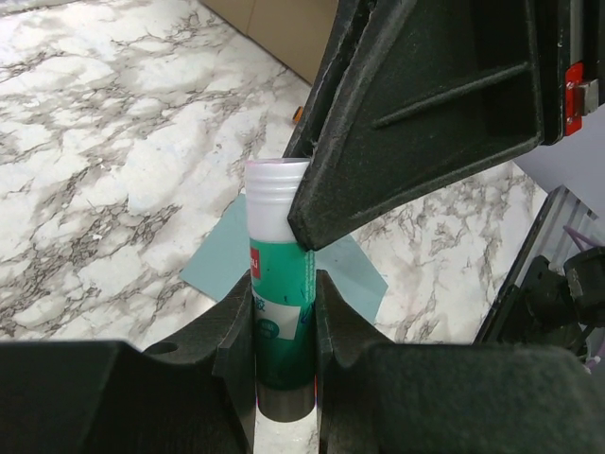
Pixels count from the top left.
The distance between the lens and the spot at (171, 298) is 14.9 in.
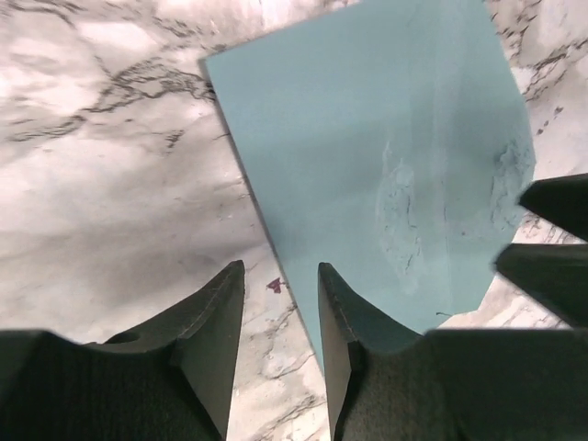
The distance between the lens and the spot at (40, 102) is 4.3 in.
